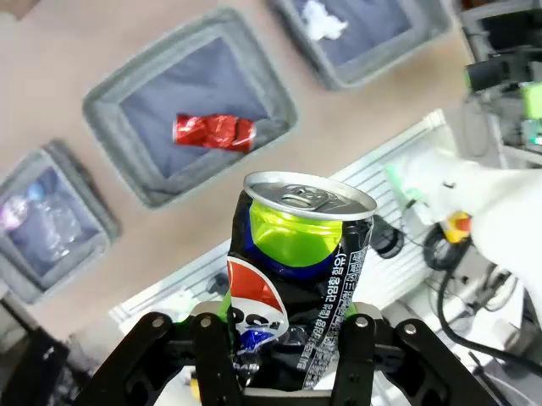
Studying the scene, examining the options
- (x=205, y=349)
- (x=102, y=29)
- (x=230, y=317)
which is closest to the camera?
(x=205, y=349)

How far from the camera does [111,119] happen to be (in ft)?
1.52

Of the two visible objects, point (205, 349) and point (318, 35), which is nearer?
point (205, 349)

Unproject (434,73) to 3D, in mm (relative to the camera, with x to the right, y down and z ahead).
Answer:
(361, -292, 545)

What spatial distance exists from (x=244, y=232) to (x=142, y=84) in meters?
0.45

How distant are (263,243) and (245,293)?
0.075 feet

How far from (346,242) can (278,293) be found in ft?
0.11

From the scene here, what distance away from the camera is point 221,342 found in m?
0.10

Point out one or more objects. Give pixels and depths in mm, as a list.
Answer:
- dark printed can (292, 279): 114 mm

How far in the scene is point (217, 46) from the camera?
0.47 metres

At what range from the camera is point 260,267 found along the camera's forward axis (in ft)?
0.38

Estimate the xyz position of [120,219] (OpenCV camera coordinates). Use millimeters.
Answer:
(-266, 18, 522)

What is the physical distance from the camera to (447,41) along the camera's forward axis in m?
0.53

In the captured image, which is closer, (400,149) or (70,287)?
(70,287)

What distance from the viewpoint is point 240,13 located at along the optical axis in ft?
1.32

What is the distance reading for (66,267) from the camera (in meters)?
0.50

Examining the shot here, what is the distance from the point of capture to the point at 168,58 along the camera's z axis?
458 millimetres
